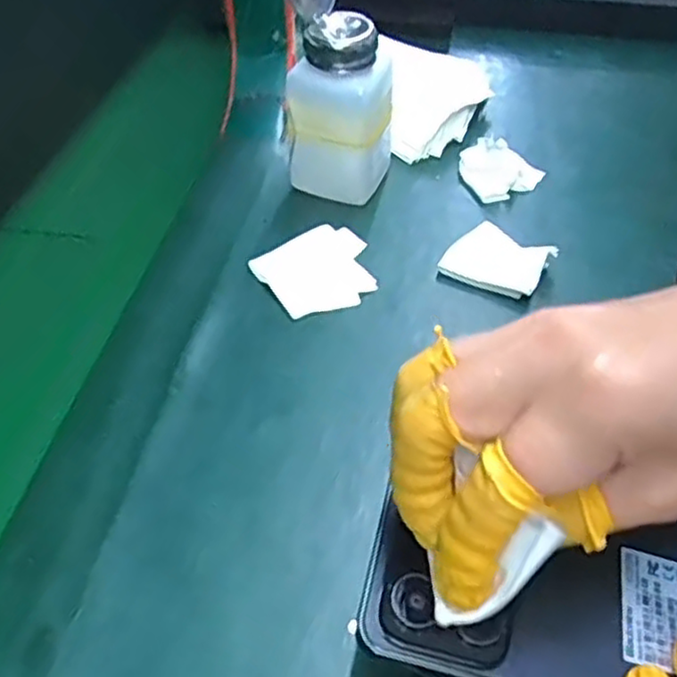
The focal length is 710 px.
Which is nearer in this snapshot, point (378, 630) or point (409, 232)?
point (378, 630)

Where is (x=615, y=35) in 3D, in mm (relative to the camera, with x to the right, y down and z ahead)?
(242, -266, 595)

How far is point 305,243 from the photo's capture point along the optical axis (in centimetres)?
41.2

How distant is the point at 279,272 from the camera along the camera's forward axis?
395mm

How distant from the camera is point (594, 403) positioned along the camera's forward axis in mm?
183

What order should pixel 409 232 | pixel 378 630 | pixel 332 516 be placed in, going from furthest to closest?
pixel 409 232 → pixel 332 516 → pixel 378 630

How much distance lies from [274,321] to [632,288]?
0.685 feet

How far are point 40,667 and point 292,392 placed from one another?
14.4cm

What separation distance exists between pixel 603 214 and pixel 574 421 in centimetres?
29.9

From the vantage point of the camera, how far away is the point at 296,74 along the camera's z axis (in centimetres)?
39.6

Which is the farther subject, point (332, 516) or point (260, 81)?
point (260, 81)

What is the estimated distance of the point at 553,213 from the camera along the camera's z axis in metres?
0.44

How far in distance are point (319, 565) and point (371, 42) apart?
0.27 meters

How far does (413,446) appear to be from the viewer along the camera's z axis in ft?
0.68

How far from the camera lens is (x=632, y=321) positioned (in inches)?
7.86

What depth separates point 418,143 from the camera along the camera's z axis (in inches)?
22.48

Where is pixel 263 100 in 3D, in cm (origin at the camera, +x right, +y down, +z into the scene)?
(-4.9, -16.0, 48.3)

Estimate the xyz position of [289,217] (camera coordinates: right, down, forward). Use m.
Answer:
(-0.029, -0.074, 0.438)

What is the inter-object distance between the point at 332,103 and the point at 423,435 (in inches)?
9.97

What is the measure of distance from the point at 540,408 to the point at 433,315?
197mm

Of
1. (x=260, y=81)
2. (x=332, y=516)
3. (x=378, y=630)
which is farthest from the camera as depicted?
(x=260, y=81)

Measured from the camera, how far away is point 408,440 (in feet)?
0.68
